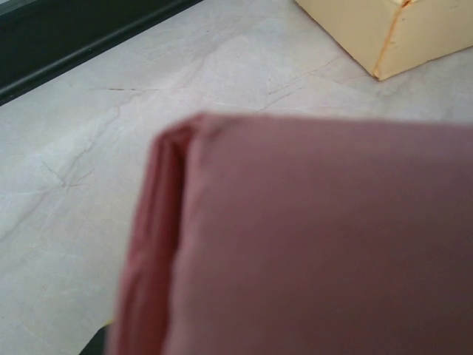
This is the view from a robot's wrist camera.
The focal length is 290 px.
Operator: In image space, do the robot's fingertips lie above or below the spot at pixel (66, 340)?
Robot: Above
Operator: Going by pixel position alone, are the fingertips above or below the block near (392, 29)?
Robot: Below
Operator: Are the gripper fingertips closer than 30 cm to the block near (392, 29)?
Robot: Yes
